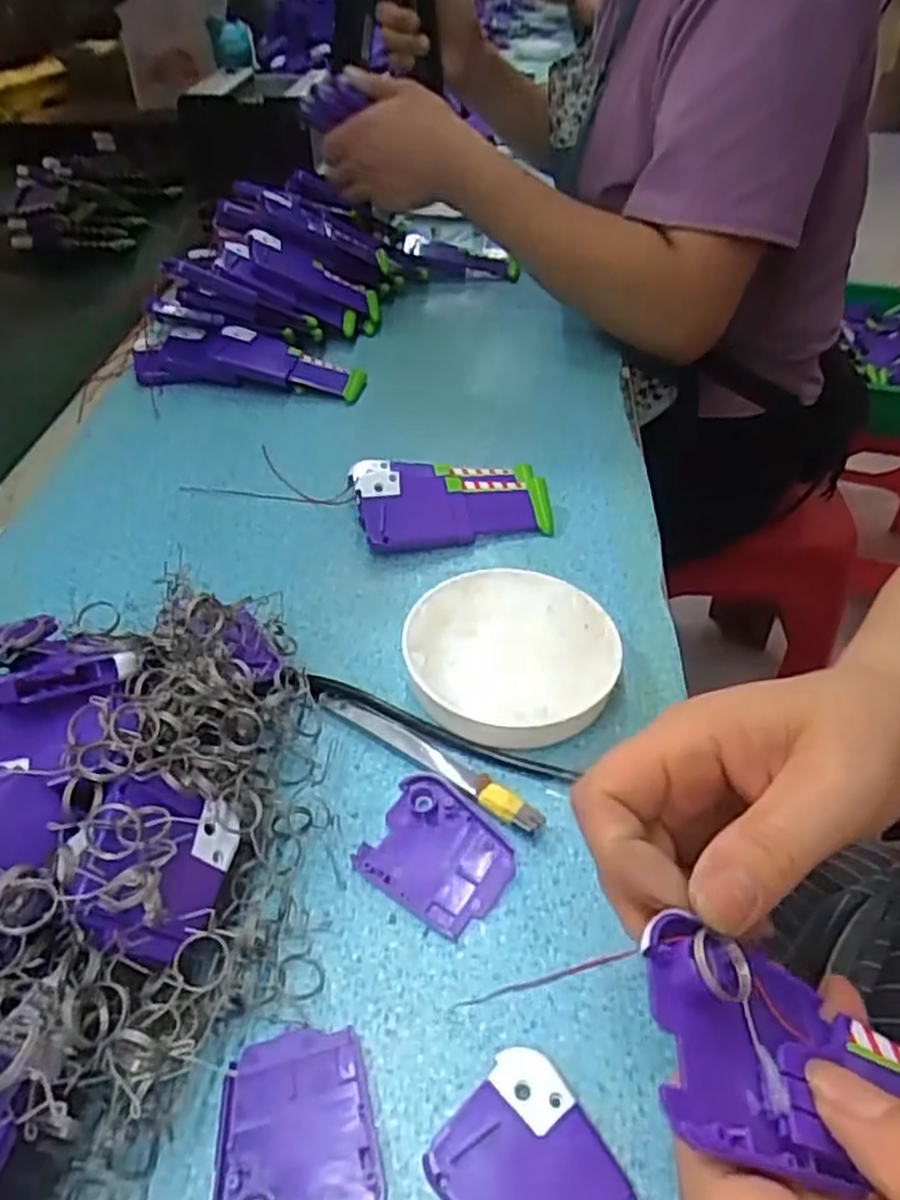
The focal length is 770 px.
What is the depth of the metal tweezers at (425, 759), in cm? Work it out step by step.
Edge pixels: (321, 695), (537, 833)
Physical span parallel to the image plane ≈ 11.9 cm
Span in the image = √((537 - 321)² + (833 - 695)²) = 256 px
Depth = focal length · physical span / span in the image = 770 · 11.9 / 256 = 35.8 cm
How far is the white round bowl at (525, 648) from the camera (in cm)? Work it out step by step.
Edge pixels: (402, 659), (622, 659)
Physical span parallel to the image plane ≈ 11.2 cm
Span in the image = 622 - 402 = 220 px
Depth = focal length · physical span / span in the image = 770 · 11.2 / 220 = 39.2 cm
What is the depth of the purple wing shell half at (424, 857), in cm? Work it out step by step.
Edge pixels: (385, 815), (498, 902)
Physical span parallel to the image plane ≈ 6.0 cm
Span in the image = √((498 - 385)² + (902 - 815)²) = 143 px
Depth = focal length · physical span / span in the image = 770 · 6.0 / 143 = 32.3 cm
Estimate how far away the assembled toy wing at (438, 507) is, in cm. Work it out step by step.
Edge pixels: (357, 508), (552, 508)
Physical span parallel to the image plane ≈ 12.5 cm
Span in the image = 552 - 357 = 195 px
Depth = focal length · physical span / span in the image = 770 · 12.5 / 195 = 49.4 cm
